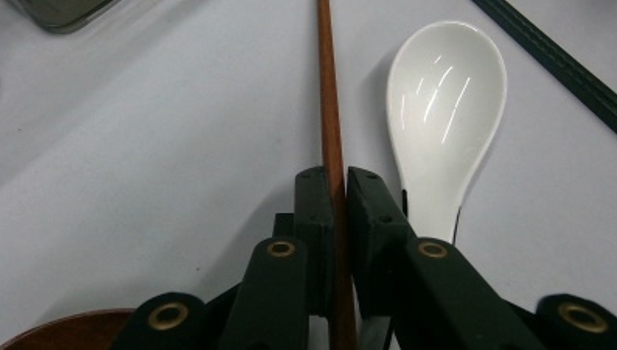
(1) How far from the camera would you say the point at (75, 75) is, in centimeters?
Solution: Around 12.8 cm
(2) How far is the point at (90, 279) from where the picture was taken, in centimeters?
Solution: Around 10.0 cm
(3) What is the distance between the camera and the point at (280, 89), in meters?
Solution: Around 0.132 m
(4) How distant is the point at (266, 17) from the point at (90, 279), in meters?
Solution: Around 0.120 m
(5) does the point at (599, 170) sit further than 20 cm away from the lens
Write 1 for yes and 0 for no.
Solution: 0
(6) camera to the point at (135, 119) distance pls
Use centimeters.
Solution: Around 12.2 cm
